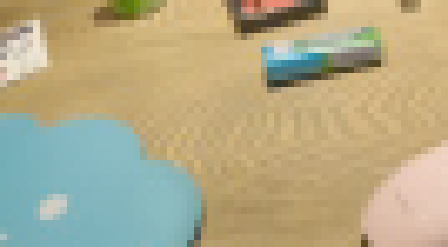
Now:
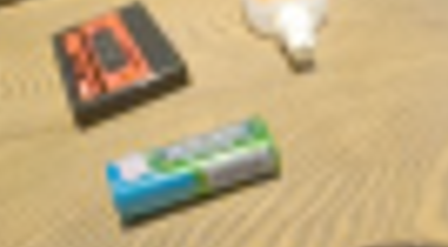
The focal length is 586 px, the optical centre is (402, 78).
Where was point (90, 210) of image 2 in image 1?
[243, 80]
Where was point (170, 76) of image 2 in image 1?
[313, 4]
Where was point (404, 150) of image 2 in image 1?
out of view
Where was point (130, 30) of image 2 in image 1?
out of view
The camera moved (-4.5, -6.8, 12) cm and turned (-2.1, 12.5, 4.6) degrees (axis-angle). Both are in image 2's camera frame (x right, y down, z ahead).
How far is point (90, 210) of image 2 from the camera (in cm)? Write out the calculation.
In image 1: (243, 80)
Lens distortion: too large to triangulate
Estimated depth ≈ 25.9 cm
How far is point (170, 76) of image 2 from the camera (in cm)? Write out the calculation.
In image 1: (313, 4)
Lens distortion: too large to triangulate
Estimated depth ≈ 33.6 cm
